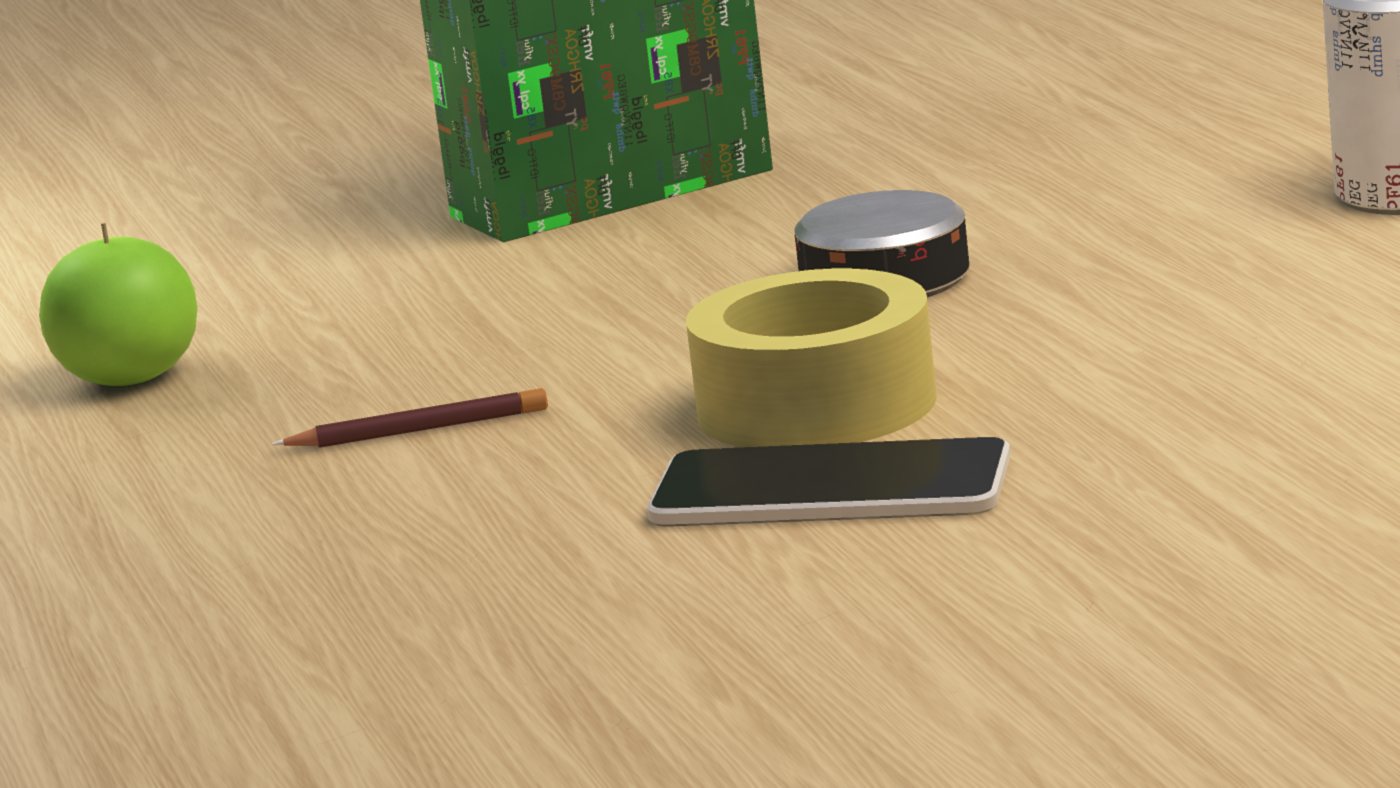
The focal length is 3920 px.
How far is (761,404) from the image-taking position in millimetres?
1740

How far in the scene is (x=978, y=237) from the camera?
2.002 m

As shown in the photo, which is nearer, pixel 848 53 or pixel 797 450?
pixel 797 450

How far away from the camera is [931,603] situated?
156.3 cm

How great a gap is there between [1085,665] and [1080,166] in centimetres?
65.1

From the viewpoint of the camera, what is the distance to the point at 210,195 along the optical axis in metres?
2.237

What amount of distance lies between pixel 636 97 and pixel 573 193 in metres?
0.062

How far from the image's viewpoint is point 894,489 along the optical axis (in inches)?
65.44

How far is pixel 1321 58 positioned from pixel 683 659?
2.773 ft

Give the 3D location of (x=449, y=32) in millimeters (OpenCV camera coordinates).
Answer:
(-133, -192, 2076)

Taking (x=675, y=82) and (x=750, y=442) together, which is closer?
(x=750, y=442)

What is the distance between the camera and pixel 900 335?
174.2 centimetres

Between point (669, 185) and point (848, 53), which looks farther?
point (848, 53)

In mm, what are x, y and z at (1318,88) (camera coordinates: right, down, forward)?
(345, -171, 2186)

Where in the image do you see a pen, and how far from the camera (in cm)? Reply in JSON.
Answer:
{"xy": [420, 419], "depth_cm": 181.8}

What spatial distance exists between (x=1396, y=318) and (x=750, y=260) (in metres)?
0.356

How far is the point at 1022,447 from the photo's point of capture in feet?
5.626

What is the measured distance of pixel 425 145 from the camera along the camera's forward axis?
7.497 feet
